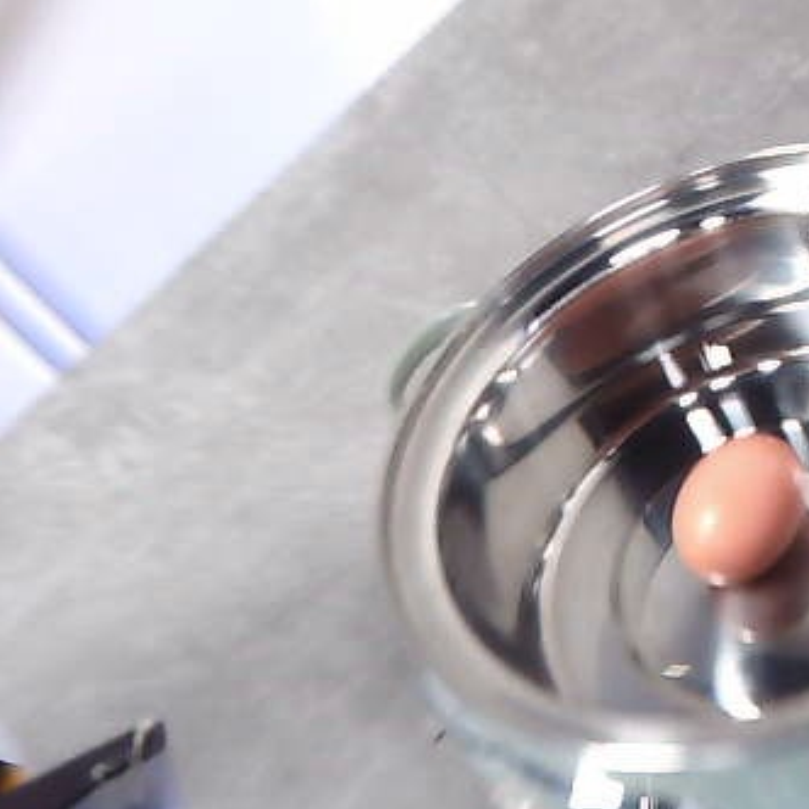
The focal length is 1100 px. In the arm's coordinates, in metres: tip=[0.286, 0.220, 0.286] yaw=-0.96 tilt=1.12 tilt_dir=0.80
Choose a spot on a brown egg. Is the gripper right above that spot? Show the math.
Brown egg: pixel (739, 508)
Going straight down, the gripper lands: below the image
Error right in the image ≈ 0.001 m
Error up in the image ≈ 0.188 m
Image right, in the arm's axes = (cos(yaw), sin(yaw)) = (cos(-0.96), sin(-0.96)) = (0.574, -0.819)
Image up, in the arm's axes = (-sin(yaw), cos(yaw)) = (0.819, 0.574)
Move = error right × image right + error up × image up = 0.001 × (0.574, -0.819) + 0.188 × (0.819, 0.574) = (0.155, 0.107) m
New position = tip + move = (0.286, 0.220) + (0.155, 0.107) = (0.441, 0.327) m
Distance to move = √(0.155² + 0.107²) = 0.188 m
Lined up (within 0.02 m)? 0.188 ≥ 0.02, so no
